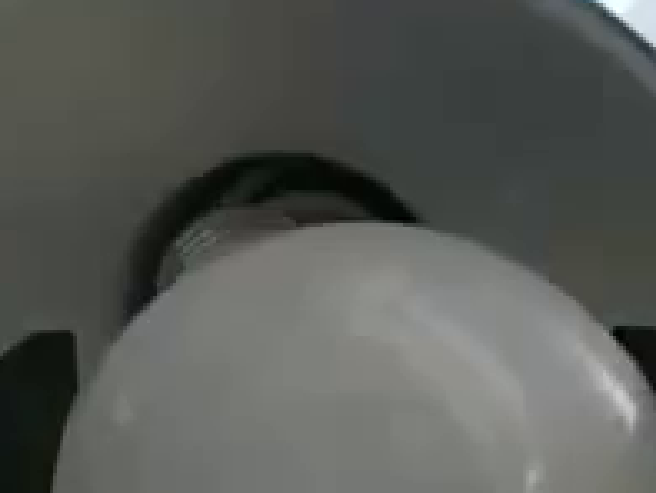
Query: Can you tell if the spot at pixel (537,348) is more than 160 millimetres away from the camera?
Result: No
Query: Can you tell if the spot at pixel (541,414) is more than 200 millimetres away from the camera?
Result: No
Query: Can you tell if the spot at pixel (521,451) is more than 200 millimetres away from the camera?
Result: No
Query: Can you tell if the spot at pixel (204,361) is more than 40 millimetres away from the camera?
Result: Yes
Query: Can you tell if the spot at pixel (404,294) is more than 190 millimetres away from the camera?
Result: No
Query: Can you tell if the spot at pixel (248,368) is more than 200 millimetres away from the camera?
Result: No
